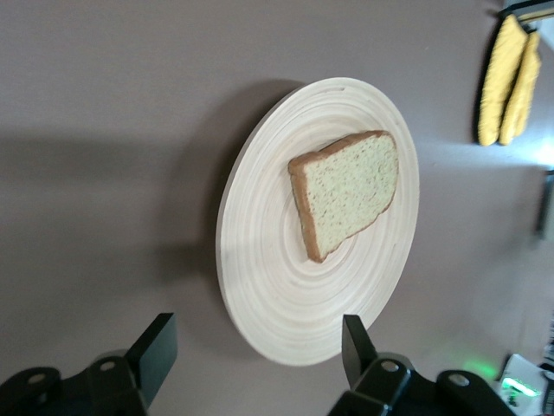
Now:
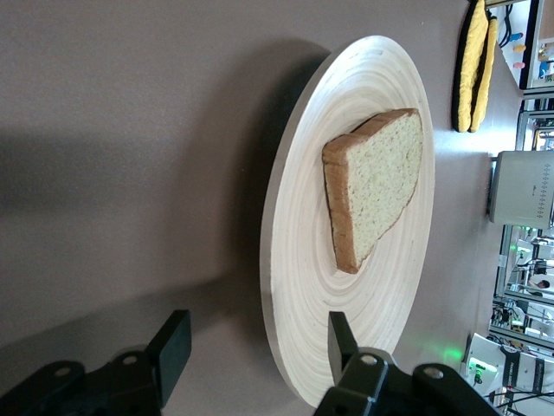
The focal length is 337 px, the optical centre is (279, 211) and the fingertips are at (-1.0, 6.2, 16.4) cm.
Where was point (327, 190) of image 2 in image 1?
[295, 194]
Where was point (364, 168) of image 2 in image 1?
[326, 179]
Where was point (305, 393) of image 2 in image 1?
[257, 344]
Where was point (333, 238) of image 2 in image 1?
[303, 233]
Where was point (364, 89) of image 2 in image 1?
[331, 116]
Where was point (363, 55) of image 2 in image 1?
[323, 92]
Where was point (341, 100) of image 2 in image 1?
[305, 126]
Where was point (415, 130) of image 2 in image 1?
[386, 148]
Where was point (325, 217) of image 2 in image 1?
[295, 215]
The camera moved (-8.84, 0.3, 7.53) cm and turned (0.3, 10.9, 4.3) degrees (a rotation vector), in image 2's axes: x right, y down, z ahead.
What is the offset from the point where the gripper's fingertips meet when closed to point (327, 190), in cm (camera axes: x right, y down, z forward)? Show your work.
Match in image 1: (295, 194)
Lens distortion: small
With the camera's turn undone = (295, 194) rotated by (-0.3, -10.9, -4.3) degrees = (229, 197)
Shift in x = 229 - 327 = -98 px
Pixels from centre = 229 - 279 = -50 px
Depth = (focal length · move right - pixels from centre · move ahead) / shift = (337 · (-8.84) - (-50) · 7.53) / (-98) = (-2979.08 - (-376.5)) / (-98) = -2602.58 / (-98) = 26.6 cm
Right of the camera = (x - centre x) · depth / focal length = (327 - 279) · 26.6 / 337 = 3.8 cm
Down from the camera = (y - centre y) · depth / focal length = (190 - 211) · 26.6 / 337 = -1.7 cm
From the fingertips = (right, down, depth) - fingertips = (3.8, -1.7, 26.6) - (-1.0, 6.2, 16.4) = (4.8, -7.9, 10.2) cm
Is that point where the fingertips would close? no
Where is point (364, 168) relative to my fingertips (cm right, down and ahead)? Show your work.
Match in image 1: (326, 179)
Lens distortion: small
With the camera's turn undone = (326, 179) rotated by (-0.3, -10.9, -4.3) degrees = (259, 180)
Shift in x = 259 - 364 = -105 px
Pixels from centre = 259 - 279 = -20 px
Depth = (focal length · move right - pixels from centre · move ahead) / shift = (337 · (-8.84) - (-20) · 7.53) / (-105) = (-2979.08 - (-150.6)) / (-105) = -2828.48 / (-105) = 26.9 cm
Right of the camera = (x - centre x) · depth / focal length = (364 - 279) · 26.9 / 337 = 6.8 cm
Down from the camera = (y - centre y) · depth / focal length = (168 - 211) · 26.9 / 337 = -3.4 cm
From the fingertips = (right, down, depth) - fingertips = (6.8, -3.4, 26.9) - (-1.0, 6.2, 16.4) = (7.8, -9.6, 10.5) cm
Is that point where the fingertips would close? no
